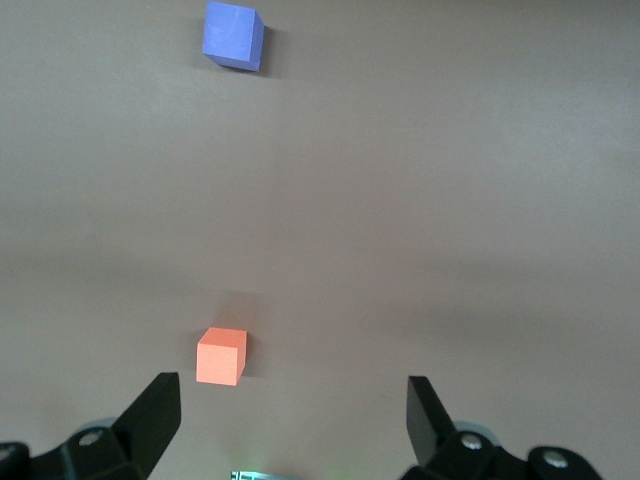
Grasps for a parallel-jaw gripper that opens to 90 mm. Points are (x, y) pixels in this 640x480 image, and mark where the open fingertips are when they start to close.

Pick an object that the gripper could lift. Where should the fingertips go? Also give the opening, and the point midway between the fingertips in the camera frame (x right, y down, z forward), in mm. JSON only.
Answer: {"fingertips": [[201, 334], [244, 372]], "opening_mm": 90, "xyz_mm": [-154, 174, 598]}

